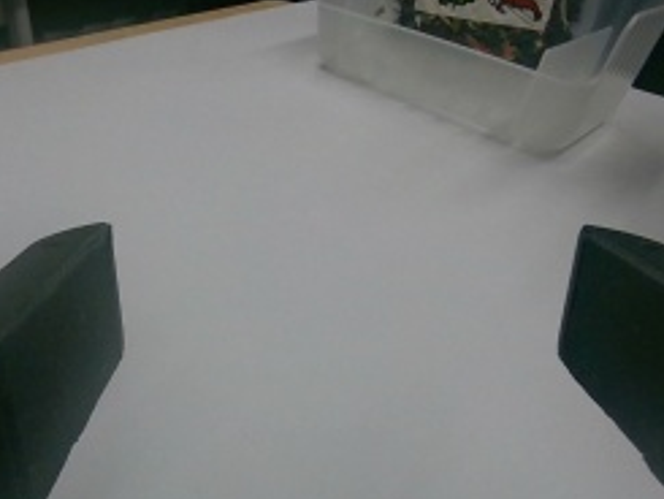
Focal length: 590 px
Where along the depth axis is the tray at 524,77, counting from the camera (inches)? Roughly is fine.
around 15 in
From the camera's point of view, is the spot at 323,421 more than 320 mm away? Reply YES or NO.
NO
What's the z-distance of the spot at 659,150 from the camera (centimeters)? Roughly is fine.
around 45 cm
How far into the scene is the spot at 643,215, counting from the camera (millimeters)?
around 361 mm
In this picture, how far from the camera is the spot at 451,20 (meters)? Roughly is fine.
around 0.46 m
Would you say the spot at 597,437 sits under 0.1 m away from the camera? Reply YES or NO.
NO
